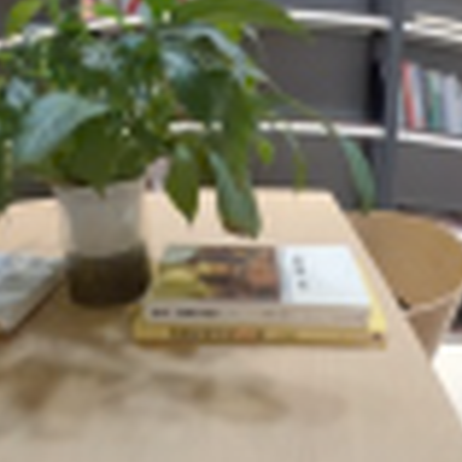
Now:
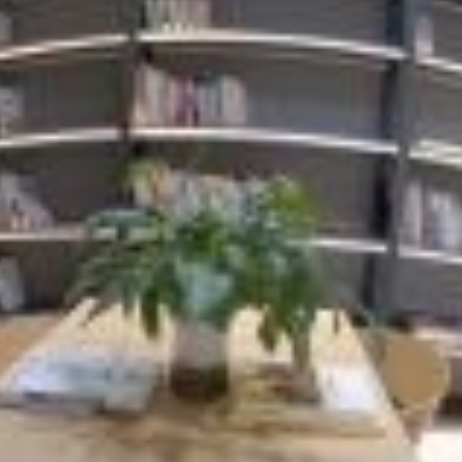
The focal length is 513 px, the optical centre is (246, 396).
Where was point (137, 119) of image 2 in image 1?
[87, 14]
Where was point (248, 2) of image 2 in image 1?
out of view
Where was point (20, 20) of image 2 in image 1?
out of view
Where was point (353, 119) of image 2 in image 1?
out of view
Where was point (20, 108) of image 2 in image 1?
out of view
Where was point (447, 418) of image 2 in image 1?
out of view
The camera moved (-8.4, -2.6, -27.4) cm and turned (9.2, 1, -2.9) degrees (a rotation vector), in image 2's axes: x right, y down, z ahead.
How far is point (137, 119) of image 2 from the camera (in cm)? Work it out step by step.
Match in image 1: (87, 14)
Lens distortion: too large to triangulate
Estimated depth ≈ 183.5 cm
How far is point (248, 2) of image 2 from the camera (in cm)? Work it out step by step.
Match in image 1: out of view, so can't triangulate
Estimated depth ≈ 174.8 cm
